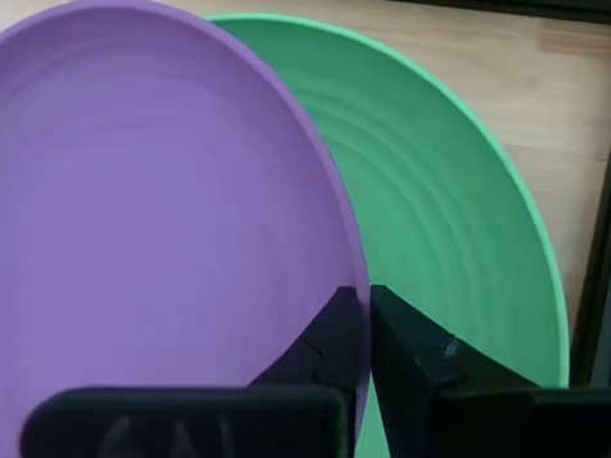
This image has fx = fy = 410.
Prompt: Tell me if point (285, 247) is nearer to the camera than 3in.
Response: No

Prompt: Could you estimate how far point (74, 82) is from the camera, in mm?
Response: Approximately 142mm

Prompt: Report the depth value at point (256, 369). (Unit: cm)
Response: Approximately 12.9cm

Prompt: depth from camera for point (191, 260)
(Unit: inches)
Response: Approximately 5.4in

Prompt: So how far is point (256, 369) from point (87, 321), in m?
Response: Approximately 0.067m

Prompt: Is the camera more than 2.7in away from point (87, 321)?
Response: Yes

